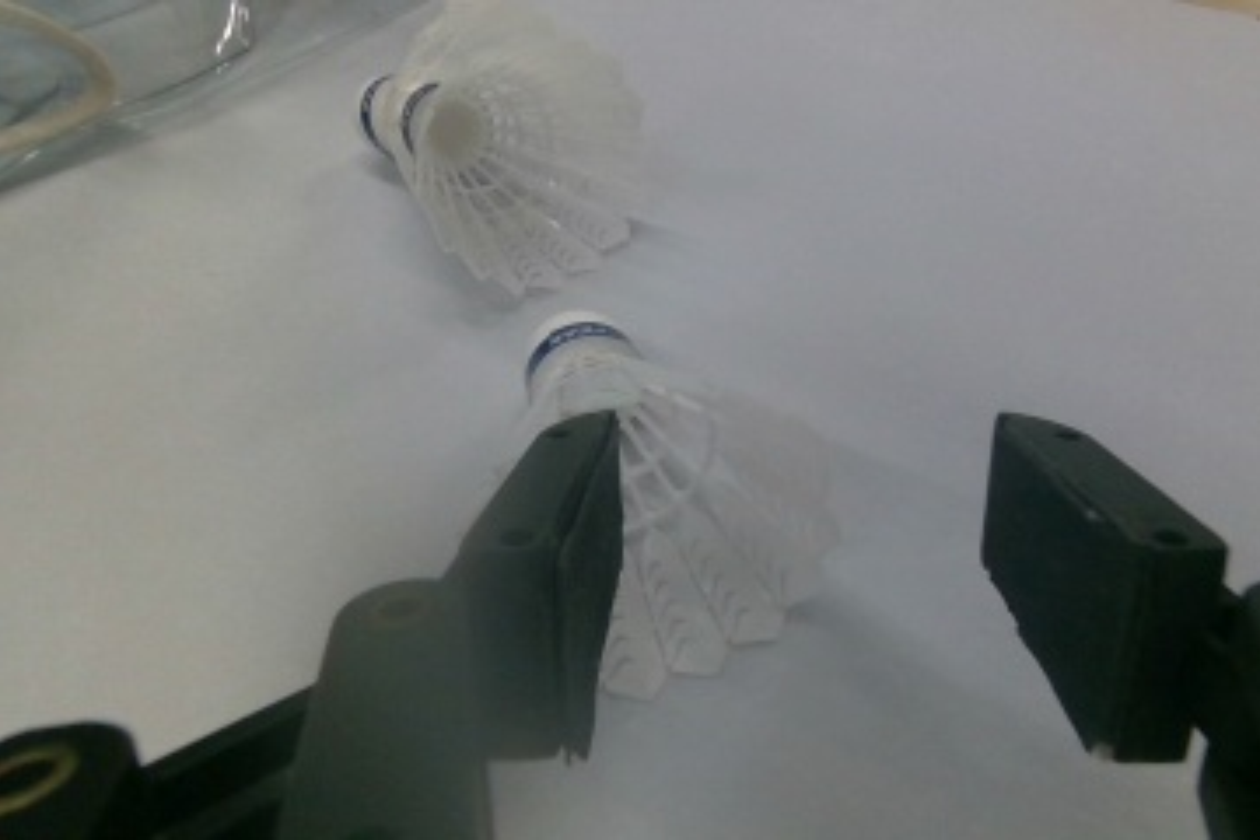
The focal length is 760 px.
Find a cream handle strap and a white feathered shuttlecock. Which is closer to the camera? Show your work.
Cream handle strap: at (40, 131), depth ≈ 25.6 cm
White feathered shuttlecock: at (505, 113), depth ≈ 21.6 cm
Compare the depths: 21.6 < 25.6
Closer to the camera: white feathered shuttlecock
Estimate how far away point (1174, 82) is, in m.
0.258
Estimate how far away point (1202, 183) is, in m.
0.222
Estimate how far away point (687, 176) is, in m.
0.238
